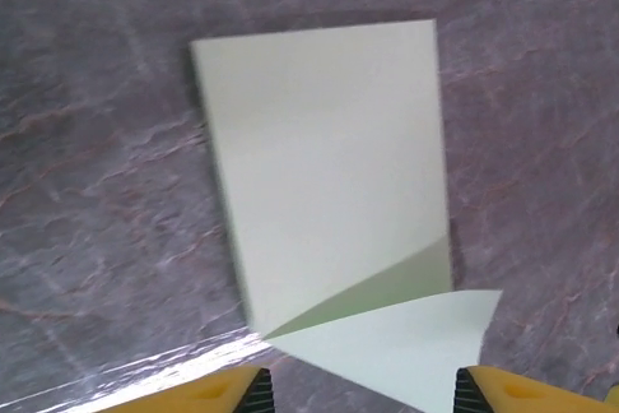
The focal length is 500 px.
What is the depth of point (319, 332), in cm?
19.1
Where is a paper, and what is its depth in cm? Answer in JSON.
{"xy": [325, 121], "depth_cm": 17.9}
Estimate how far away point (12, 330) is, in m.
0.13
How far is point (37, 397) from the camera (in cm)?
14.0
